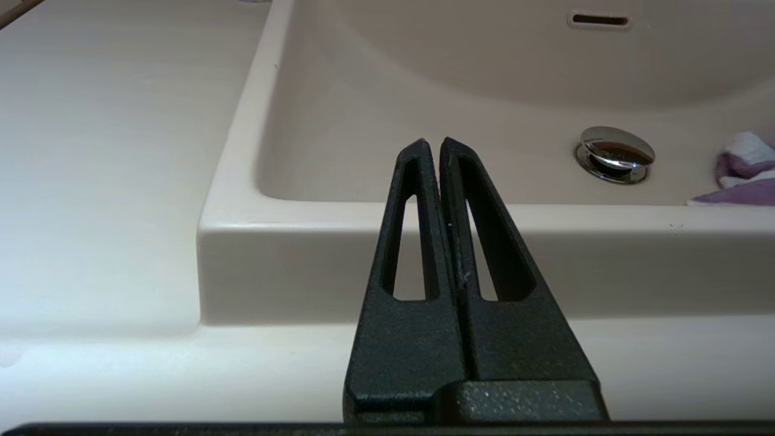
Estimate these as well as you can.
Query: Is the drain plug skinnier than 30 mm?
Result: nope
Query: From the drain plug at (x=616, y=157), in which camera directions and by how much does the sink basin at (x=505, y=51) lie? Left/right, up/down, forward/back please.
Result: 84 mm left, 104 mm up, 53 mm forward
